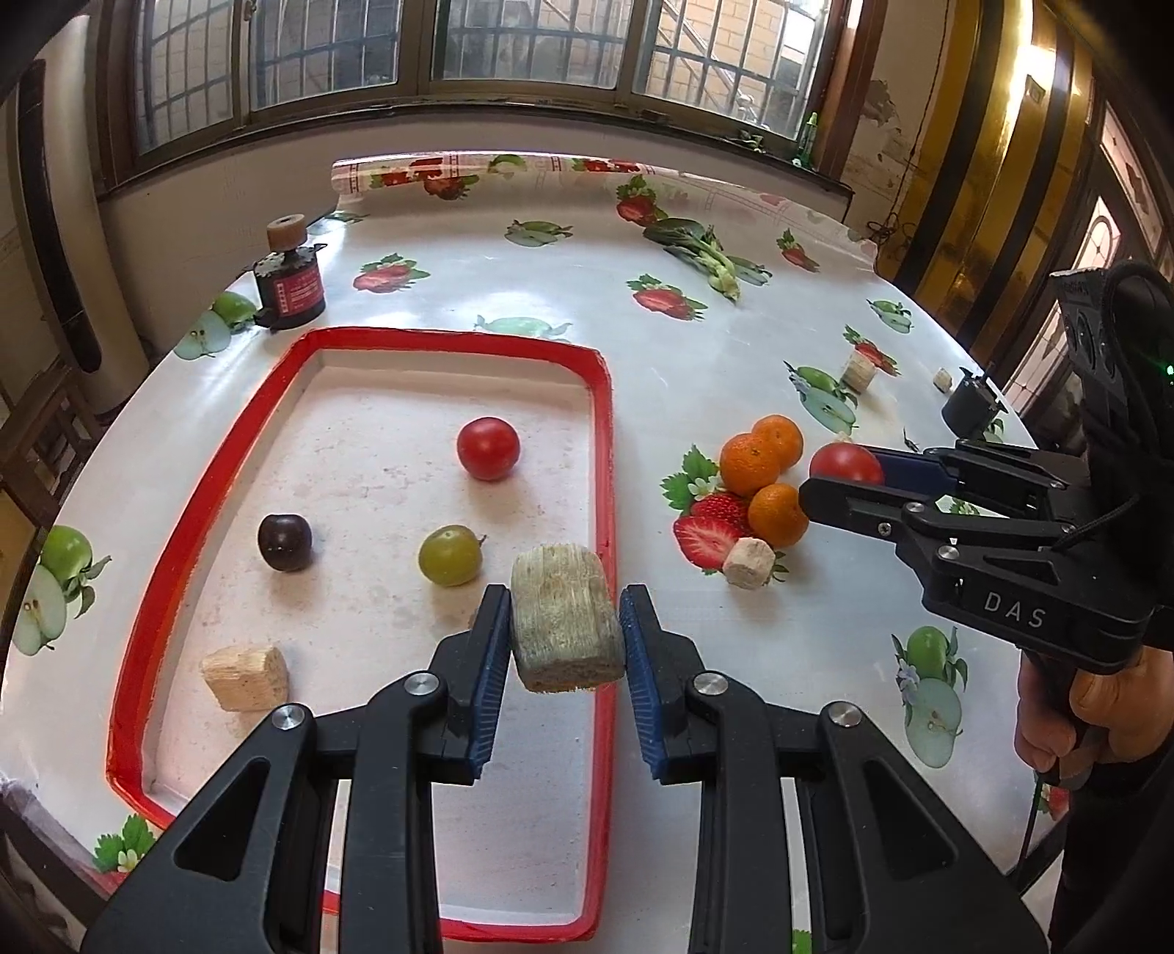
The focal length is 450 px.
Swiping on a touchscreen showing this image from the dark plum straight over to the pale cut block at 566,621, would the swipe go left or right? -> right
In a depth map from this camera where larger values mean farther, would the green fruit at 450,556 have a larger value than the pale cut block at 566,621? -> yes
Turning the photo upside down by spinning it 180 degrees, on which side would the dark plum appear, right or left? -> right
